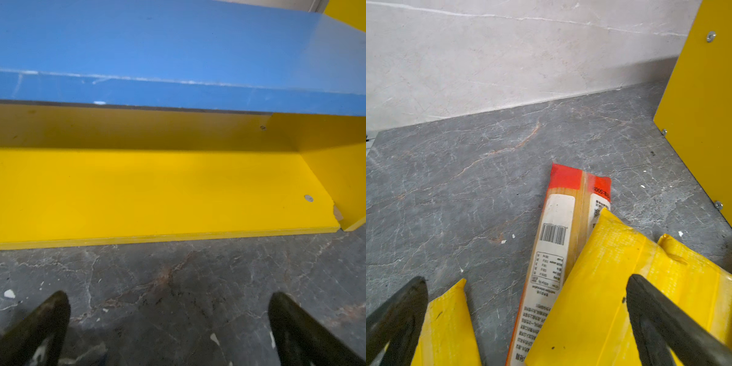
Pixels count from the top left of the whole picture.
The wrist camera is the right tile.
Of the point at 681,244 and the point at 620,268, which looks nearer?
the point at 620,268

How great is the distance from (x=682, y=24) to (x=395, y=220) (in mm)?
588

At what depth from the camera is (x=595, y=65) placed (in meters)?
0.42

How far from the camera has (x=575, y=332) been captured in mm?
169

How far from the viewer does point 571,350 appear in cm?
16.2

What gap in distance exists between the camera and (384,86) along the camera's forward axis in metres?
0.36

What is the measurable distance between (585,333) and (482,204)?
0.20 metres

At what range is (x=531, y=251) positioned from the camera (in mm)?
257

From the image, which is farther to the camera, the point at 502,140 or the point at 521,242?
the point at 502,140

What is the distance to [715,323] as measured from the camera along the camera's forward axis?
196 mm

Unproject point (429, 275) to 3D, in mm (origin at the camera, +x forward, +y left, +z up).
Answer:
(242, 147, -106)

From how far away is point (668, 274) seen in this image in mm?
196

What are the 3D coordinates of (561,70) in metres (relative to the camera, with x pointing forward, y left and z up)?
(0.413, -0.025, 0.214)

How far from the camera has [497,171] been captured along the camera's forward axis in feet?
1.07

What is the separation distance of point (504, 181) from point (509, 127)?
0.12m

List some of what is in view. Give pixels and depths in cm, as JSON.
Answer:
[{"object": "yellow bags", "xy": [600, 285], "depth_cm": 18.9}, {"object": "red-ended bag", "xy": [555, 234], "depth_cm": 23.5}]

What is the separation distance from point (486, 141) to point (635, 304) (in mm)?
335

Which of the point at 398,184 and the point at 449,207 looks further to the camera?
the point at 398,184
